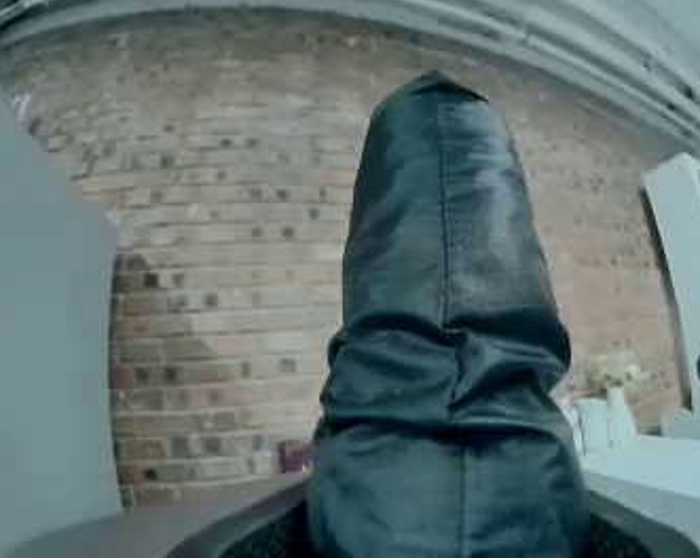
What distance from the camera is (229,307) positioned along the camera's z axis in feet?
2.74

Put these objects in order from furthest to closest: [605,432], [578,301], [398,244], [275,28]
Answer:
[275,28]
[578,301]
[605,432]
[398,244]

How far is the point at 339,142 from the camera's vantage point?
1.01 meters

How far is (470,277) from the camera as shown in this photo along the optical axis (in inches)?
3.14

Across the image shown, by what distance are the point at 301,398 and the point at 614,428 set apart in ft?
3.24

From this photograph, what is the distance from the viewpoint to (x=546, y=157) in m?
1.16

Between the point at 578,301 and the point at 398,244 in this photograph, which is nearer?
the point at 398,244

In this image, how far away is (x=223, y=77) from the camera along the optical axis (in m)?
1.03

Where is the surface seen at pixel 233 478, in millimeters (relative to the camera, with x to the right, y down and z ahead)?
(-307, 475, 714)

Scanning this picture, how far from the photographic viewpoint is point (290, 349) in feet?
2.70

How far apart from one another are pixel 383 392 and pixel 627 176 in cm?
192.4

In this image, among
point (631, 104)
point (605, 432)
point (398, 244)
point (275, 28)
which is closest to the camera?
point (398, 244)

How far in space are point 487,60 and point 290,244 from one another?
128.1 cm

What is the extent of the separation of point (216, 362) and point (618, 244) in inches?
62.40

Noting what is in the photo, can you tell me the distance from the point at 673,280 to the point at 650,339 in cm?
34.8

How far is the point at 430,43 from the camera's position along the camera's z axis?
1.24 m

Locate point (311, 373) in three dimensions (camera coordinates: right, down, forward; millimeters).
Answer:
(-102, 237, 811)

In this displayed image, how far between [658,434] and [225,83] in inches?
80.98

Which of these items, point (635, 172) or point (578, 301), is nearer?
point (578, 301)

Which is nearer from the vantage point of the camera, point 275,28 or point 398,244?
point 398,244

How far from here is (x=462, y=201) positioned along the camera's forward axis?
0.10 meters

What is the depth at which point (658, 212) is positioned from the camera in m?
1.10

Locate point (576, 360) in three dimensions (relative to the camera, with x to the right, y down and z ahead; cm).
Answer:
(78.1, 28.3, 91.1)
